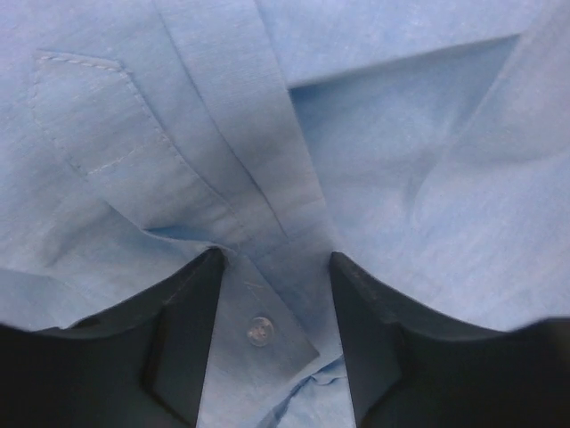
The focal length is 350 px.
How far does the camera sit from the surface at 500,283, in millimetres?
178 mm.

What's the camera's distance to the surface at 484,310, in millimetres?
178 mm.

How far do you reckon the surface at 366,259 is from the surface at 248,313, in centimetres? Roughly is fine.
6 cm.

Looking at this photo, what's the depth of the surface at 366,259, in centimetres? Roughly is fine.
16 cm.

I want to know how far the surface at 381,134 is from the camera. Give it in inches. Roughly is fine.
6 in.

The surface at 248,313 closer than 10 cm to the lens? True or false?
False.

